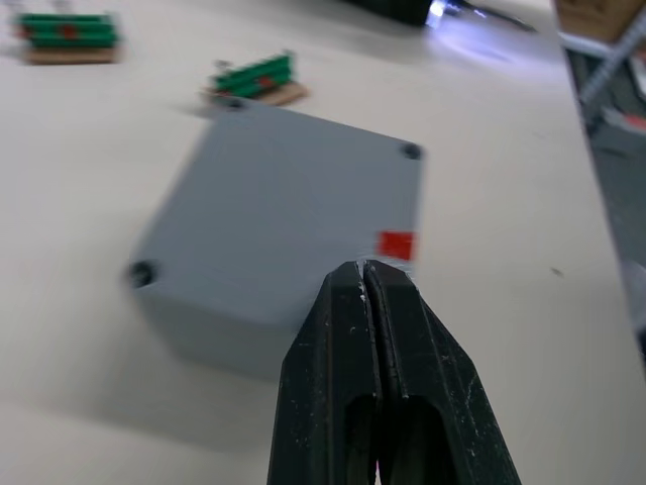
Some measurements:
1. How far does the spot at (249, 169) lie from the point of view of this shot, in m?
0.118 metres
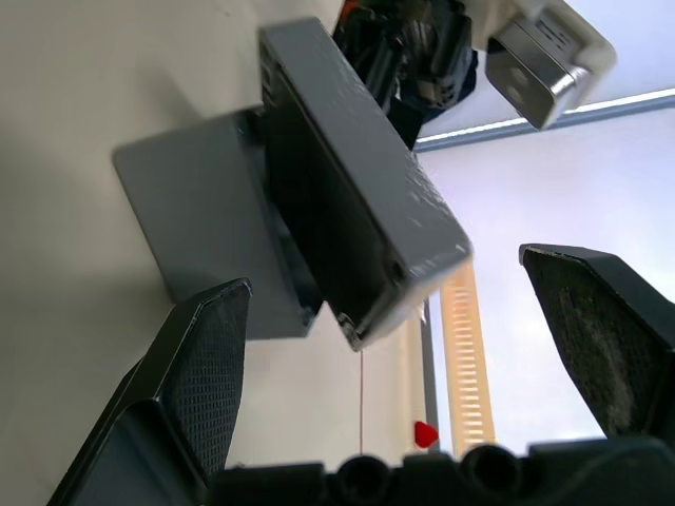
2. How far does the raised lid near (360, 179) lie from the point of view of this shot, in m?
0.087 metres
